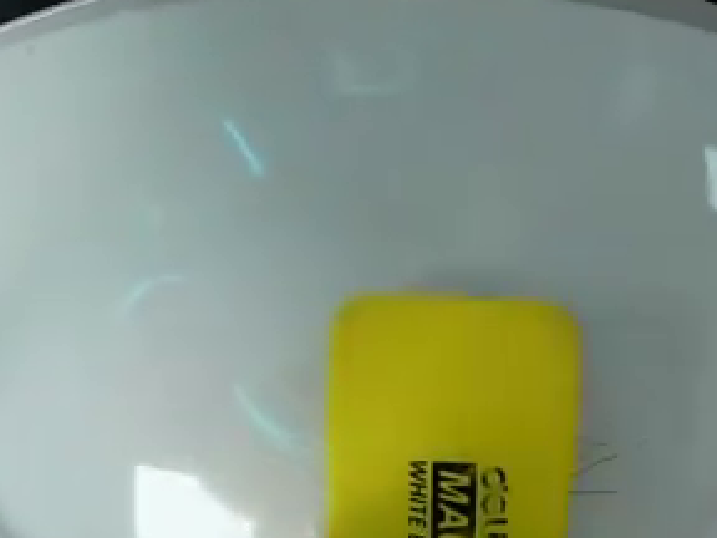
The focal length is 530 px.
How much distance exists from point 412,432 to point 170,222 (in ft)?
0.31

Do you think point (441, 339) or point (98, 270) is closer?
point (441, 339)

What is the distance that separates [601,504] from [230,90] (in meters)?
0.16

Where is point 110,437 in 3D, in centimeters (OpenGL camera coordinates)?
(-7.2, -4.5, -13.3)

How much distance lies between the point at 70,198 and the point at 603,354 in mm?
167

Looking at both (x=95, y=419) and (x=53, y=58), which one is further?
(x=53, y=58)

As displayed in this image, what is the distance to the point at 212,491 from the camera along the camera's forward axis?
0.12m

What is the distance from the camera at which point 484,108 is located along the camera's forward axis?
0.455 feet

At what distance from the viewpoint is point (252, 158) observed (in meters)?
0.15

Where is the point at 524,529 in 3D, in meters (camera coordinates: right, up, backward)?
(0.029, -0.047, -0.083)

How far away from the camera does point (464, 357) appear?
0.302 ft

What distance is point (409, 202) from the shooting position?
135mm

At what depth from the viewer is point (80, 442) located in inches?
5.28

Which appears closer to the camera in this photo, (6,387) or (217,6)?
(6,387)

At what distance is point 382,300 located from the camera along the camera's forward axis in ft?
0.32

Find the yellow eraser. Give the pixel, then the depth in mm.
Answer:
[451, 516], 85 mm

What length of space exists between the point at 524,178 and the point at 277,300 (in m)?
0.07

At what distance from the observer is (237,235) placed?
5.55 inches
